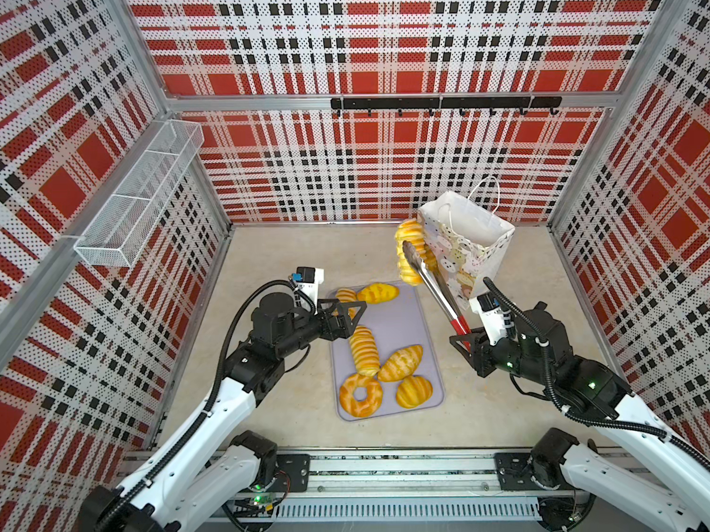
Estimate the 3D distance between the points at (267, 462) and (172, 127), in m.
0.831
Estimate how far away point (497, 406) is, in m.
0.847
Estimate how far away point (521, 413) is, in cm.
83.0
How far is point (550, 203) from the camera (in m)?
1.211
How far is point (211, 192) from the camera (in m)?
1.129
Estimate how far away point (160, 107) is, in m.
0.896
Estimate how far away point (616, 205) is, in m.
0.960
